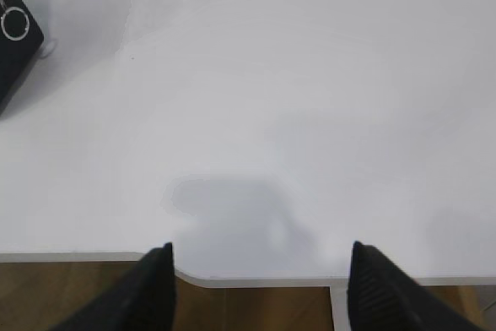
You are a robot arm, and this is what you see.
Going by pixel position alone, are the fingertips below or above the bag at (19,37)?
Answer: Below
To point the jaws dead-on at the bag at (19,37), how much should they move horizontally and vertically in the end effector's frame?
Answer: Left by 235 millimeters, up by 37 millimeters
